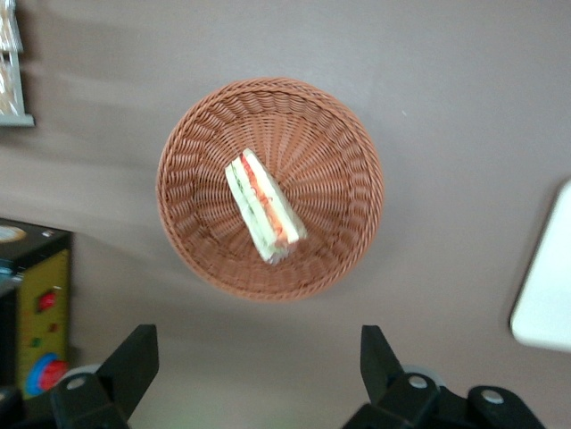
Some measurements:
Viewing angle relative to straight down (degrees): 14°
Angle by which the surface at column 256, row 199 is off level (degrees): 48°
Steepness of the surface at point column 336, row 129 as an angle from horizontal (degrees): 63°
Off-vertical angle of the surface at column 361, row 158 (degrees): 25°
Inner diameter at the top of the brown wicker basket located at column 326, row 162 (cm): 27.3 cm
